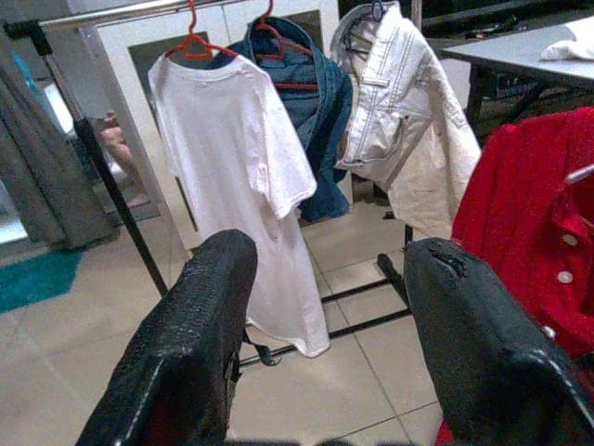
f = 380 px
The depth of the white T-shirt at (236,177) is 78.5 cm.
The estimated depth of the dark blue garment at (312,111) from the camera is 71.8 cm.
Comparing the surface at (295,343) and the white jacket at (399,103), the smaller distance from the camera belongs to the white jacket at (399,103).
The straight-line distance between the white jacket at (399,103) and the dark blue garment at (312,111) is 16.2 cm.
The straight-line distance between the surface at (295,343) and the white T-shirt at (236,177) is 50.9 cm.
